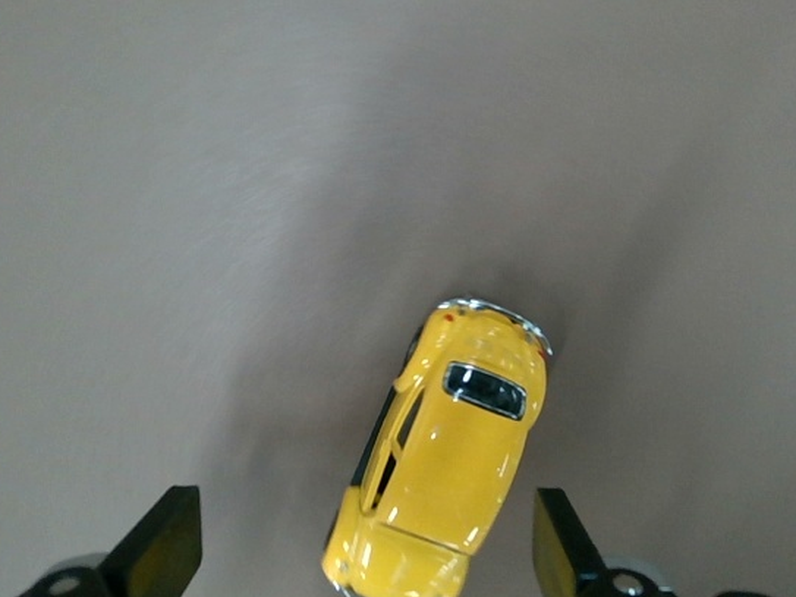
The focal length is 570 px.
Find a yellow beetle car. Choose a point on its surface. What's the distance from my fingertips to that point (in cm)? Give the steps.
Where the fingertips would meet: at (369, 501), depth ≈ 16.4 cm
Yellow beetle car: at (424, 496), depth ≈ 16.8 cm
Forward = object depth - fingertip depth = 16.8 - 16.4 = 0.4 cm
Right of the fingertips ≈ 1.6 cm
Down from the fingertips ≈ 0.0 cm
Distance = √(forward² + right² + down²) = √(0.4² + 1.6² + 0.0²) = 1.6 cm
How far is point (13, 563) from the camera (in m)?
0.198
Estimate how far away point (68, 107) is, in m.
0.183
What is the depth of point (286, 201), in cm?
18.9
